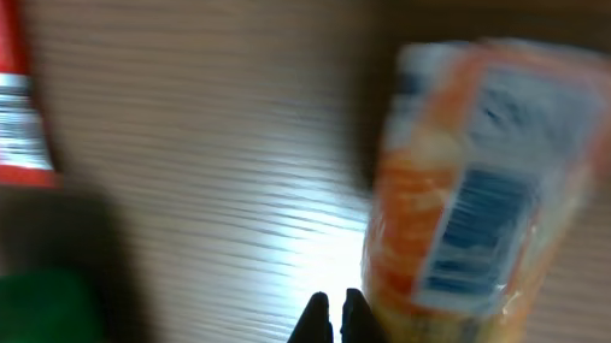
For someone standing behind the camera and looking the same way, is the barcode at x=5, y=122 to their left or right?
Left.
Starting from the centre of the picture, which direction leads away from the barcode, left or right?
Right.
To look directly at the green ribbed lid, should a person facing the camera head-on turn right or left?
Right.
